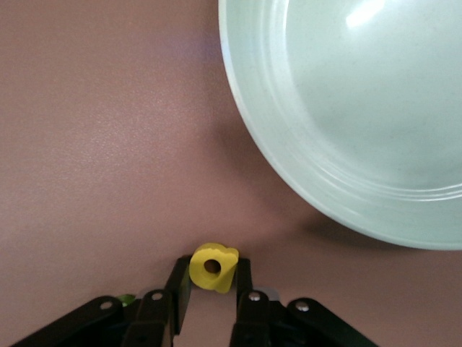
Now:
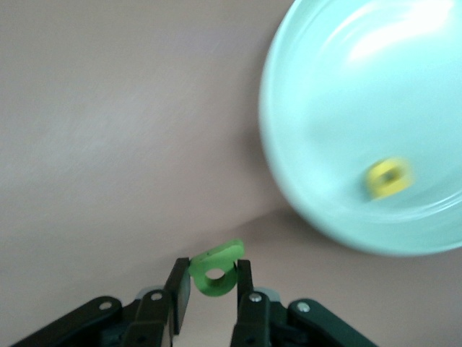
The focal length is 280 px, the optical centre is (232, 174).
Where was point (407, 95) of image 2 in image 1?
[440, 13]
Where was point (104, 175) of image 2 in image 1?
[23, 166]
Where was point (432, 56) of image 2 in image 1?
out of view
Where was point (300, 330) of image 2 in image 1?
on the gripper
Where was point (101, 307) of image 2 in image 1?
on the gripper
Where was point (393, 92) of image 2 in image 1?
[419, 10]
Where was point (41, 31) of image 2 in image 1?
out of view
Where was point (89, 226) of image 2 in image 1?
[10, 238]
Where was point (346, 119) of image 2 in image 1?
[350, 58]
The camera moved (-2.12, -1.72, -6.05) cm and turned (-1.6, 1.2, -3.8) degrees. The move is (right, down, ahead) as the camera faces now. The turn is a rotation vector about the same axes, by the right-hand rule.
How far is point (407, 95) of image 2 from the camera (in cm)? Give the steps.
Same point in image 1: (440, 13)
Lens distortion: small
Corrected for the turn = (440, 13) rotated by (1.6, -1.2, 3.8) degrees = (445, 19)
Parallax in y = 19 - 95 = -76 px
Pixels from centre = 19 - 174 = -155 px
Depth = (focal length · move down - pixels from centre · move ahead) / parallax = (280 · (-1.72) - (-155) · (-6.05)) / (-76) = (-481.6 - 937.75) / (-76) = -1419.35 / (-76) = 18.7 cm
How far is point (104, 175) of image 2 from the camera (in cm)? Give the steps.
Same point in image 1: (23, 166)
Lens distortion: small
Corrected for the turn = (23, 166) rotated by (1.6, -1.2, 3.8) degrees = (15, 144)
Parallax in x = 15 - 104 = -89 px
Pixels from centre = 15 - 232 = -217 px
Depth = (focal length · move right - pixels from centre · move ahead) / parallax = (280 · (-2.12) - (-217) · (-6.05)) / (-89) = (-593.6 - 1312.85) / (-89) = -1906.45 / (-89) = 21.4 cm
